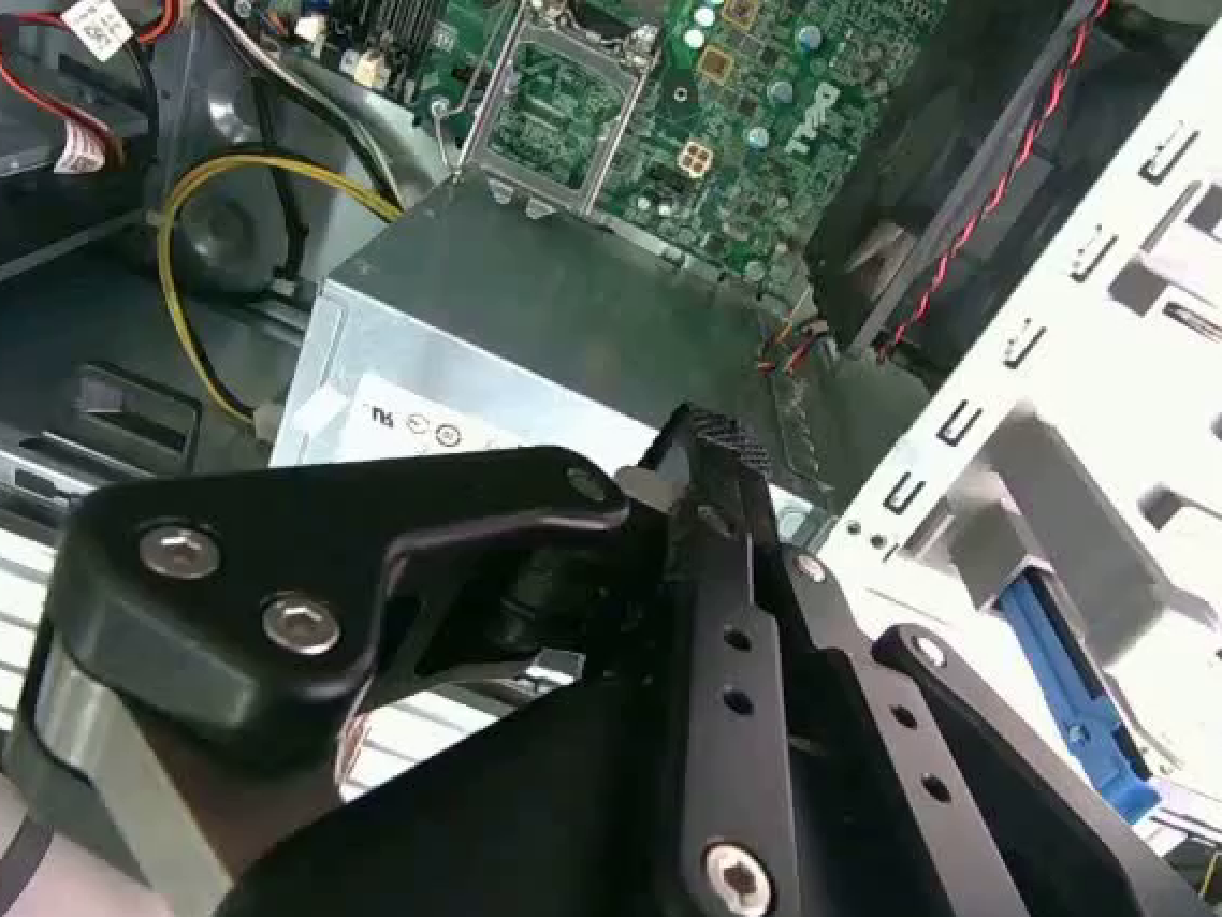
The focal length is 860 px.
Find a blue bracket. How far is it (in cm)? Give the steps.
Location: (1087, 718)
Edges: (1054, 711), (1100, 687)
Size in the image = sqrt((1100 - 1054)**2 + (711 - 687)**2) = 52 px
Real size ~ 1.9 cm
Depth = focal length * real size / size in the image = 860 * 1.9 / 52 = 31.4 cm
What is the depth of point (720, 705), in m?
0.081
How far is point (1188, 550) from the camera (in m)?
0.405
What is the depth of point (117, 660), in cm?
6.7
